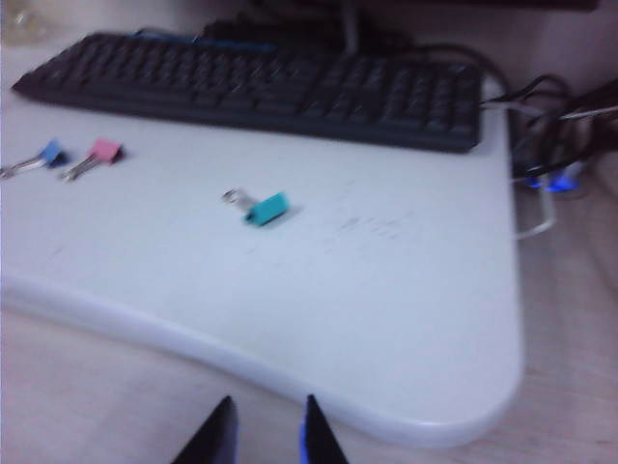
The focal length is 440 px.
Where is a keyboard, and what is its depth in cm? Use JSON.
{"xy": [205, 81], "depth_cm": 41.3}
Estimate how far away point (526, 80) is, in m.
0.52
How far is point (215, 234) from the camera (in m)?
0.27
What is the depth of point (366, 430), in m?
0.19
